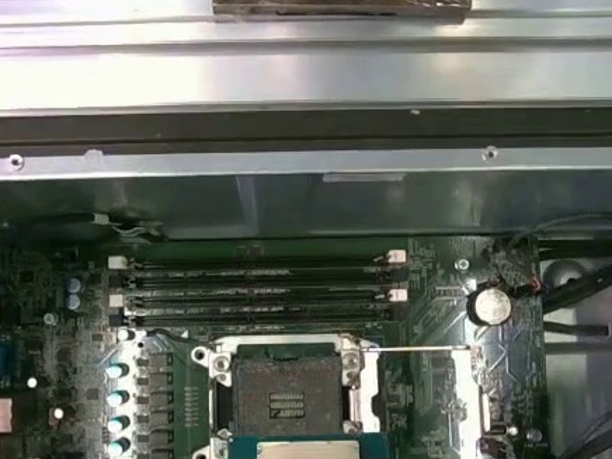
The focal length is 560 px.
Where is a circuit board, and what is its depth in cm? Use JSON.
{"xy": [103, 331], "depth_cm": 30.5}
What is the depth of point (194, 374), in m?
0.304
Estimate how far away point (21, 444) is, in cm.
29.9
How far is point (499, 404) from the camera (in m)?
0.304
